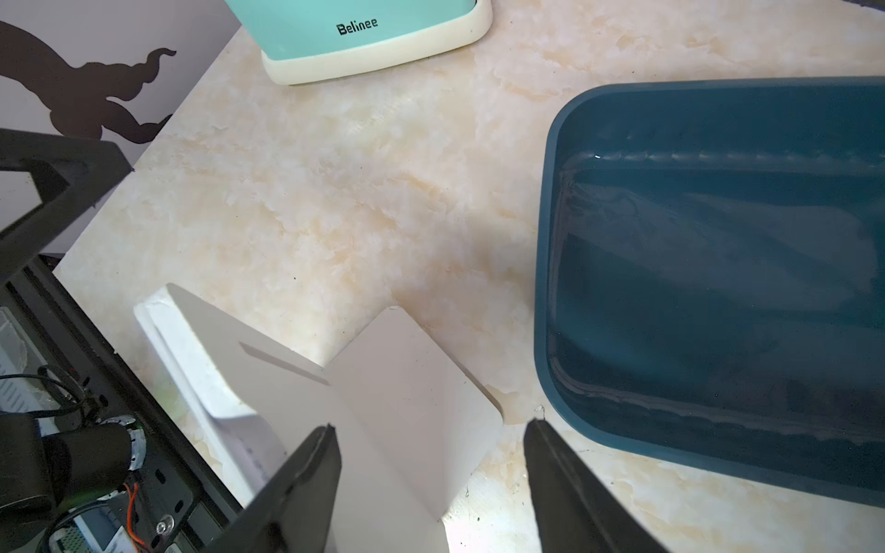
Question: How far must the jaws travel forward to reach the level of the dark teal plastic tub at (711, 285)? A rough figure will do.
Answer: Roughly 17 cm.

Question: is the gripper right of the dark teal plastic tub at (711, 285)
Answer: No.

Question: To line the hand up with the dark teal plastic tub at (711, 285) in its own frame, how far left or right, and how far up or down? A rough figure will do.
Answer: Right: 24 cm, down: 4 cm.

